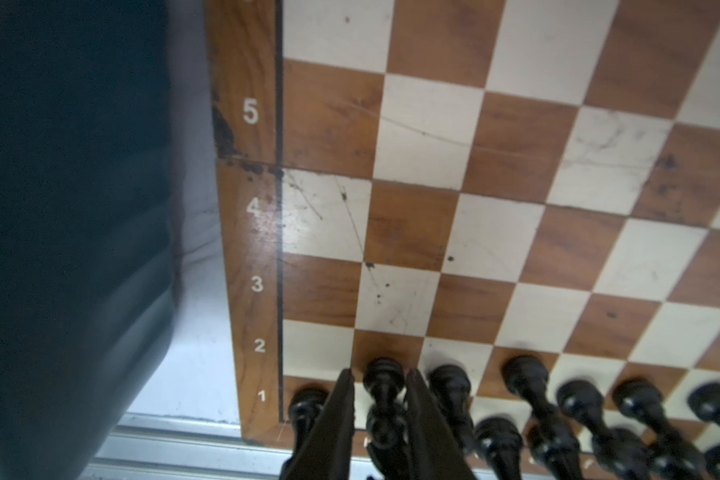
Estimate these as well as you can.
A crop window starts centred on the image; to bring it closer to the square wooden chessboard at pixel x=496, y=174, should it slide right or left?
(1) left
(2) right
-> (2) right
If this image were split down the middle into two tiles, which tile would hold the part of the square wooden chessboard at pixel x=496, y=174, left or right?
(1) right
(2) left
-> (1) right
